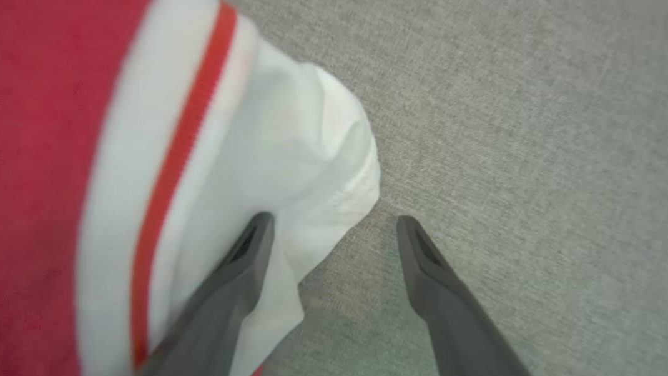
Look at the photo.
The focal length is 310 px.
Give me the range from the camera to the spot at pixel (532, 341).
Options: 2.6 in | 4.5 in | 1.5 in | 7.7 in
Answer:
4.5 in
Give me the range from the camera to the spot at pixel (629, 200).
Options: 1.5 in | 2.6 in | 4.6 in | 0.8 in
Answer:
4.6 in
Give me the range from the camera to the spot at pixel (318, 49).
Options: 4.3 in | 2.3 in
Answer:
4.3 in
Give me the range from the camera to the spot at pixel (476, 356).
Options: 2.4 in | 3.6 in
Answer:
2.4 in
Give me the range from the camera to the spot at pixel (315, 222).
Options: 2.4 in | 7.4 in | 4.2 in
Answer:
4.2 in
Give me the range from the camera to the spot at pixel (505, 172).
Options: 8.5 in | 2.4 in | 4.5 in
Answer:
4.5 in
